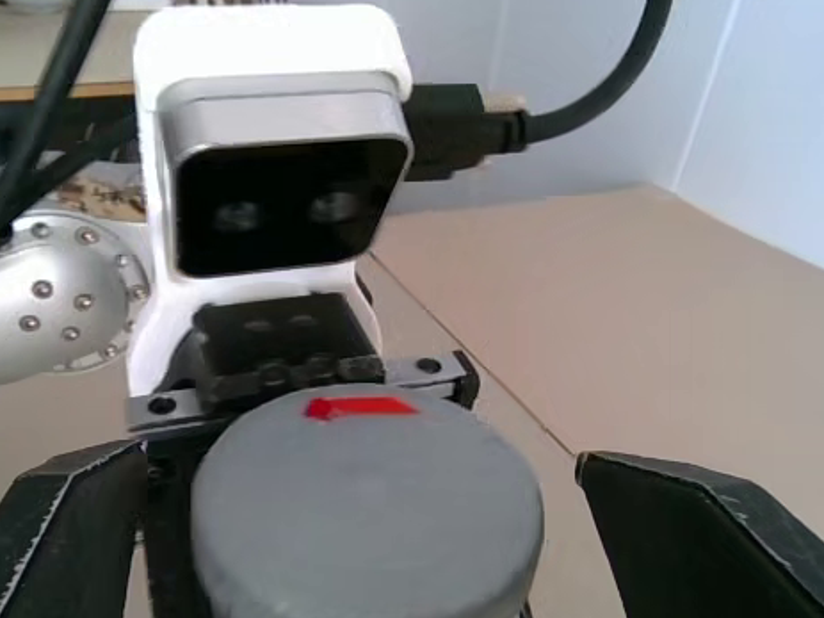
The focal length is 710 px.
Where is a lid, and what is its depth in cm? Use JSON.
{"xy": [365, 504], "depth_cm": 8.7}
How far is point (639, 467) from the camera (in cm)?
8.7
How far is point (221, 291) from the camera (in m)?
0.15
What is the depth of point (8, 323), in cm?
20.8
